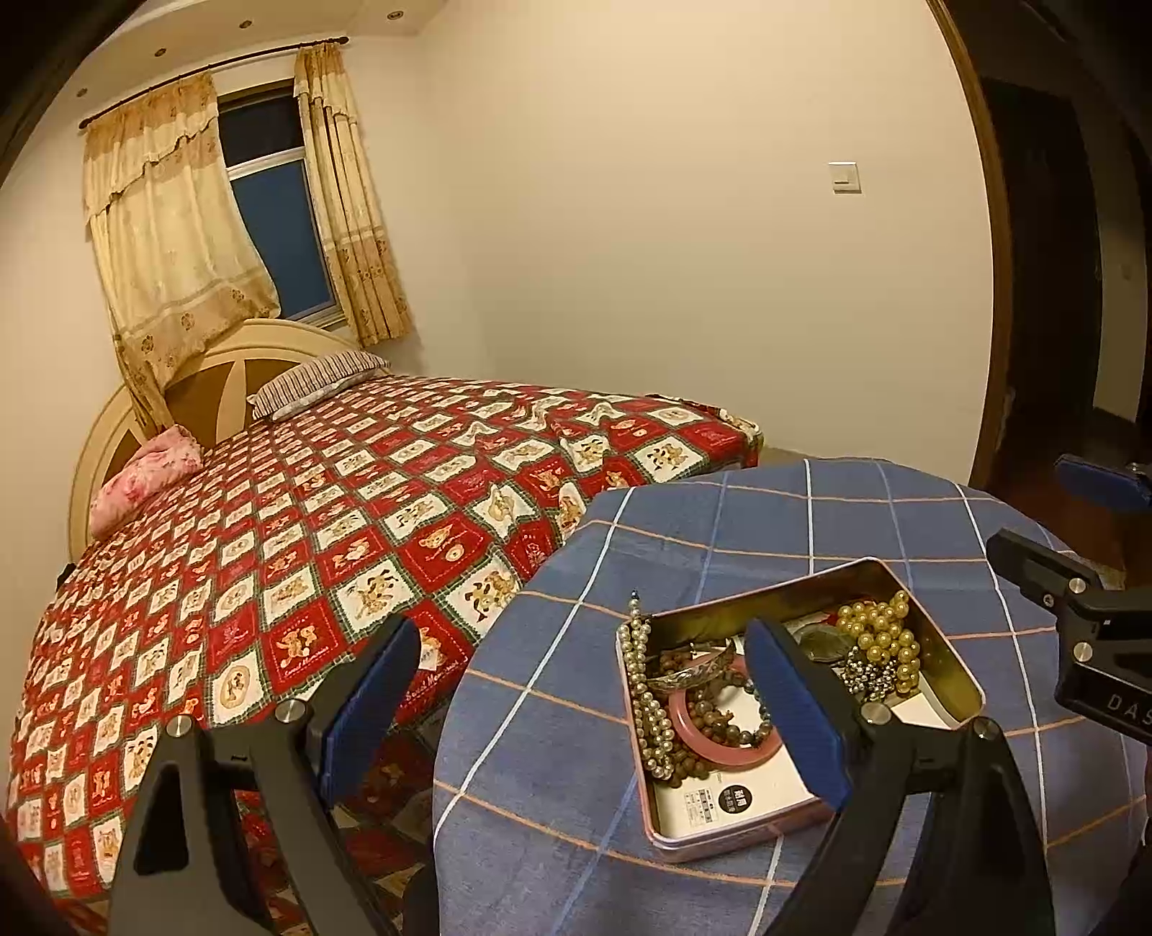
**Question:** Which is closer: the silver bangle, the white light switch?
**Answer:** the silver bangle

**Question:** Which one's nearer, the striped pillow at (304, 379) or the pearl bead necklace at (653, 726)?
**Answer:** the pearl bead necklace

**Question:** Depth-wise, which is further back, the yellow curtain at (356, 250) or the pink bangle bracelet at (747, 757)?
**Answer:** the yellow curtain

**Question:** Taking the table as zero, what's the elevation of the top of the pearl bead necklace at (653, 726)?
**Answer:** 0.043 metres

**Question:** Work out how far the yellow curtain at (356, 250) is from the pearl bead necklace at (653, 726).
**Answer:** 2.342 metres

